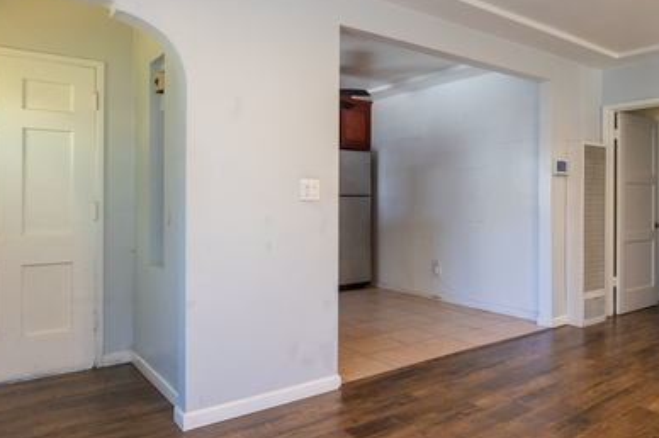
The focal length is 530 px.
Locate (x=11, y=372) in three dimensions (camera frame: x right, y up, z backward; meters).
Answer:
(-1.91, -0.92, -3.39)

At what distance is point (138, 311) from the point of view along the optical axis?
368 centimetres

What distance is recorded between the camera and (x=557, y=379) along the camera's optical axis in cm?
332

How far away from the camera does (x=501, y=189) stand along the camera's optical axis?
5.26 m

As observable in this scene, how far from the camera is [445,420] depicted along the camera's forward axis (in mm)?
2762

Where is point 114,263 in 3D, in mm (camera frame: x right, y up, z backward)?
(-1442, -297, -3708)

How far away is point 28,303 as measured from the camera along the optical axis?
342 cm

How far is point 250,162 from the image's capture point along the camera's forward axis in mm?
2841

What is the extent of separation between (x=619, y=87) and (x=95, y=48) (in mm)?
4543

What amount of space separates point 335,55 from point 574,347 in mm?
2876

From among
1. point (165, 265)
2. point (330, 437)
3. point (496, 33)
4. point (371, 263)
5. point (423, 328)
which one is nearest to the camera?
point (330, 437)

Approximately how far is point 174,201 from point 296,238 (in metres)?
0.69

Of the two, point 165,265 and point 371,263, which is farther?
point 371,263

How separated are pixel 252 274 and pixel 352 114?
13.8ft

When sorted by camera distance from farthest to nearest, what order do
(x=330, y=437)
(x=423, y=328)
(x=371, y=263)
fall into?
(x=371, y=263), (x=423, y=328), (x=330, y=437)

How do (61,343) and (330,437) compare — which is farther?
(61,343)

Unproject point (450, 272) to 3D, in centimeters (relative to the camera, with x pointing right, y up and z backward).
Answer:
(138, -60, -588)

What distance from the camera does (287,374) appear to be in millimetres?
3024

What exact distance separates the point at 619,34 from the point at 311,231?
119 inches

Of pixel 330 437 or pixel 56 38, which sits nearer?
pixel 330 437

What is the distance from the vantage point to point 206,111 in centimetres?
268

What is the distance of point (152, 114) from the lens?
11.3ft

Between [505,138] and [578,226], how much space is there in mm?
1159
